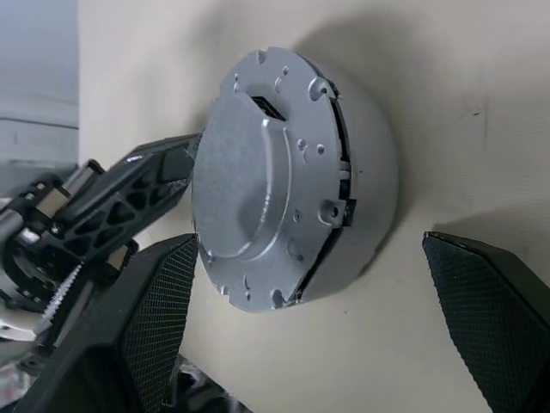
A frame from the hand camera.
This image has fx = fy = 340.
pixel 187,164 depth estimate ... 14.8 cm.
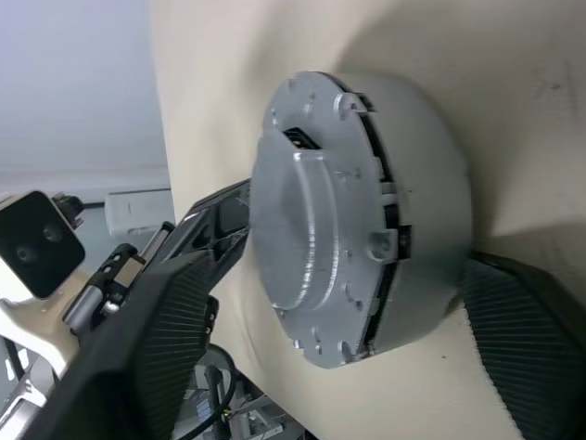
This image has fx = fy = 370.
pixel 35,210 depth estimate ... 15.9 cm.
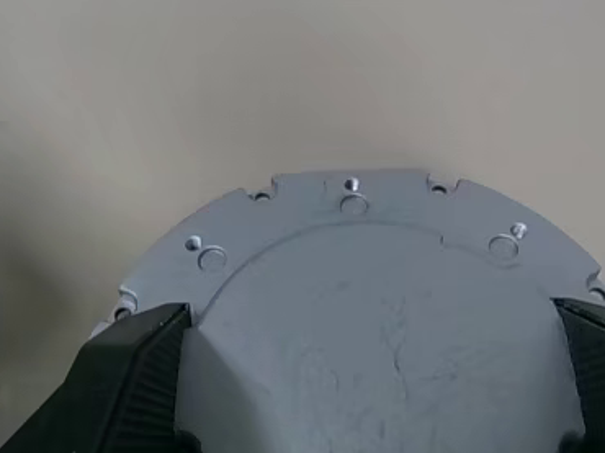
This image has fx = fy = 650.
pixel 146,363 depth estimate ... 7.6 cm.
